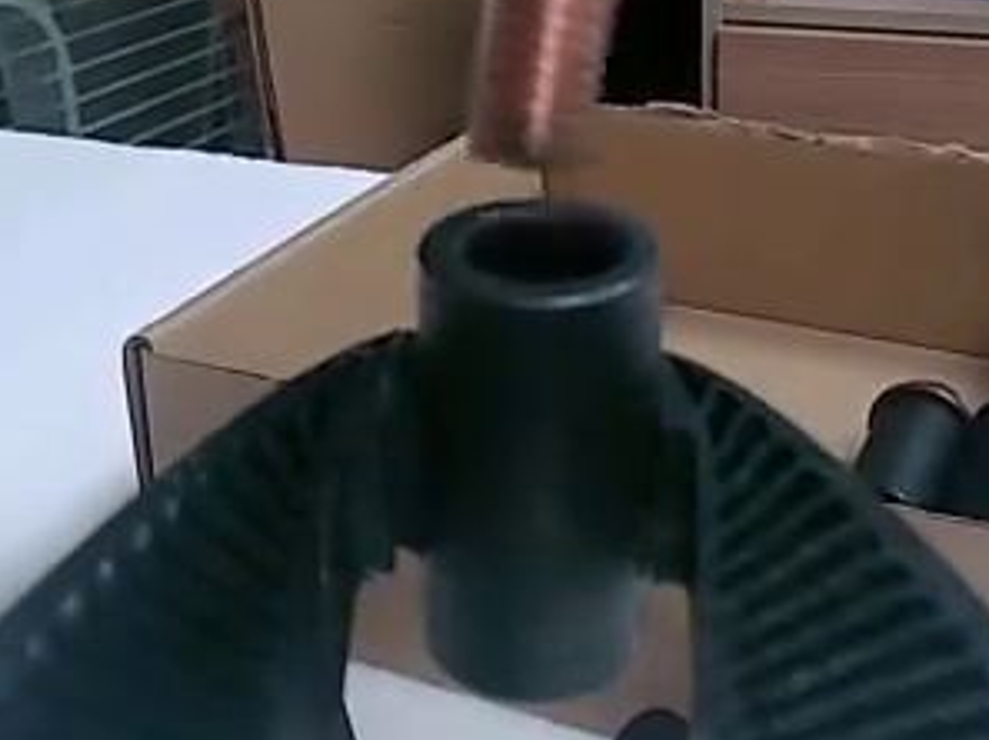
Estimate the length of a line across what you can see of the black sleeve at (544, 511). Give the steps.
True span ≈ 4.5 cm
Endpoints: (544, 201), (544, 701)
Span in pixels = 701 - 201 = 500 px
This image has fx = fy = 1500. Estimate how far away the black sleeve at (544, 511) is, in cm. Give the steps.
Depth = focal length · true span / span in pixels = 1500 · 4.5 / 500 = 13.5 cm
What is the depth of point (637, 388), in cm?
12.9
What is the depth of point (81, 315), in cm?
45.2
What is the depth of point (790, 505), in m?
0.112
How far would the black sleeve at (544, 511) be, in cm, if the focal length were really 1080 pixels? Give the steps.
Depth = focal length · true span / span in pixels = 1080 · 4.5 / 500 = 9.7 cm
